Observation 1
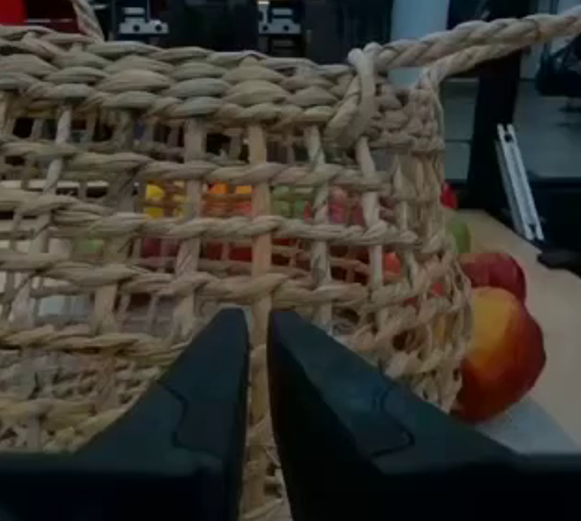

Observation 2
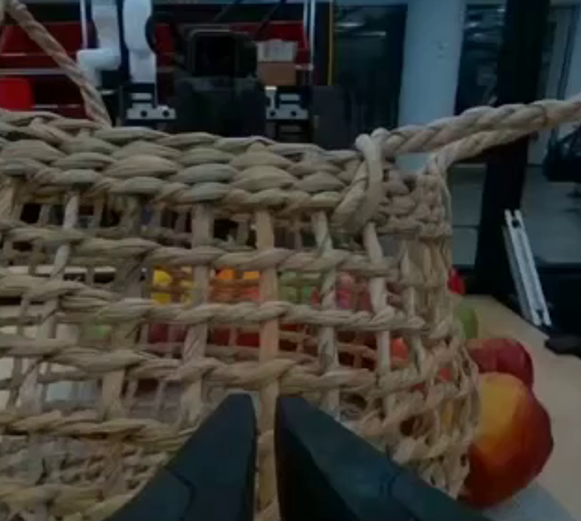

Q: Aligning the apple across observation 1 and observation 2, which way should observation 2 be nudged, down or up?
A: Up.
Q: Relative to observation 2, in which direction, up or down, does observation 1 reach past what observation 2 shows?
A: Down.
